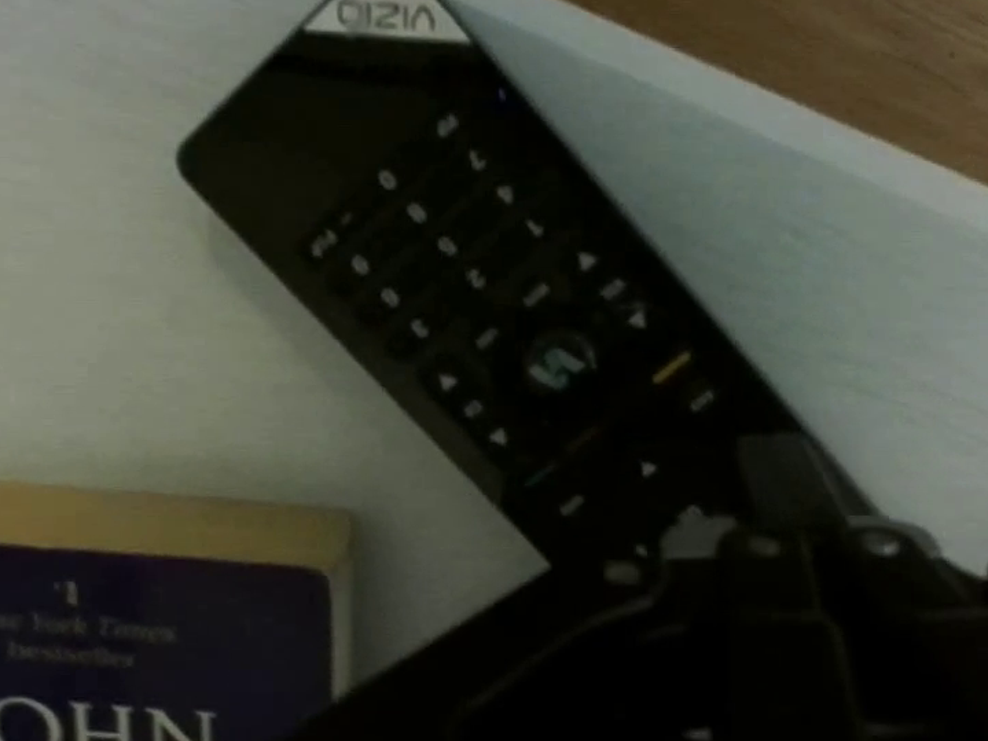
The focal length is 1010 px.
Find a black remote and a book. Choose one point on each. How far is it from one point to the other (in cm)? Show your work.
Black remote: pixel (487, 256), depth ≈ 17.8 cm
Book: pixel (70, 668), depth ≈ 19.9 cm
Gap in the image plane ≈ 11.6 cm
Depth gap = 19.9 − 17.8 = 2.1 cm
Total distance = √(gap in the image plane² + depth gap²) = √(11.6² + 2.1²) = 11.8 cm
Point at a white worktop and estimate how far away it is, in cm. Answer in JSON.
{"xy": [17, 234], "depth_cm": 20.6}
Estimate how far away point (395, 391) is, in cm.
18.5
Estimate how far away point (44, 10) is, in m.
0.194
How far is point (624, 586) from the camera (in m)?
0.117
